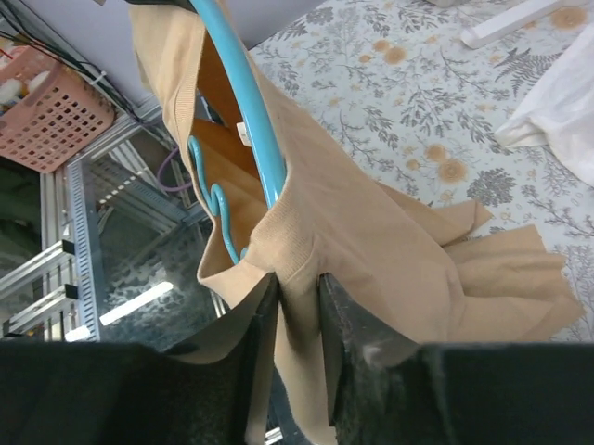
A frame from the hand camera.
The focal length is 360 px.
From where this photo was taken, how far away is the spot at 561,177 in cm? 47.6 cm
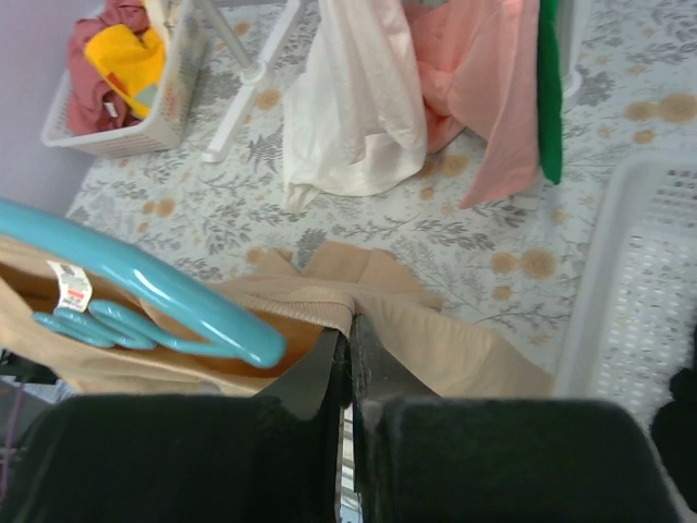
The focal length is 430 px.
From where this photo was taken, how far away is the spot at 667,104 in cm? 53.3 cm
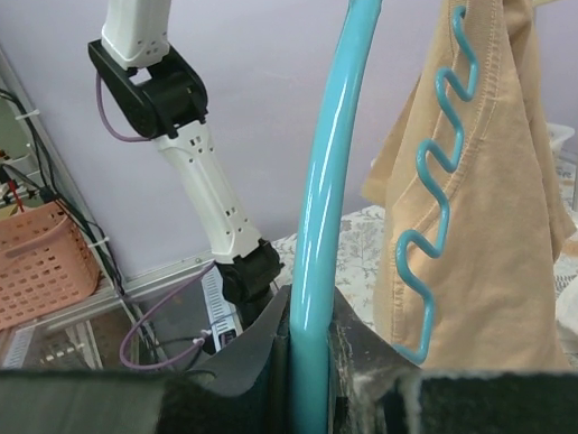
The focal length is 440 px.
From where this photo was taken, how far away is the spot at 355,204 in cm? 103.6 cm
